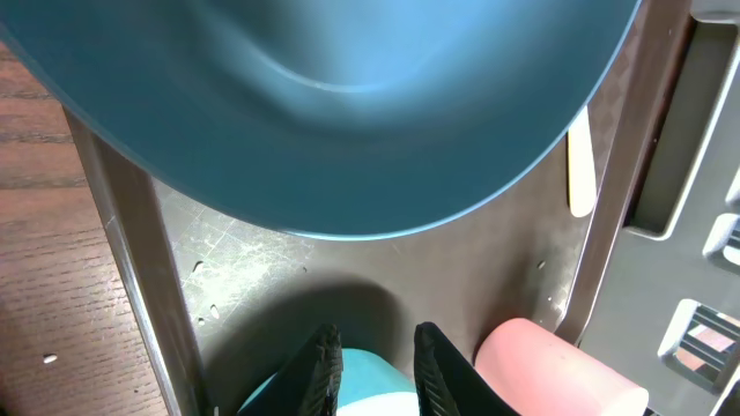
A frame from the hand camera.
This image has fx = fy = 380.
[request] Is the gripper lined up with the blue bowl at (342, 117) to within 3cm? Return JSON.
[reply] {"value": false}
[request] how much distance between gripper fingers and the pink cup at (550, 380)
(in cm) Return JSON.
[reply] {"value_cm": 17.8}
[request] By how much should the gripper move forward to bring its tips level with the blue bowl at (342, 117)? (in cm) Return JSON.
[reply] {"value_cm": 8.0}
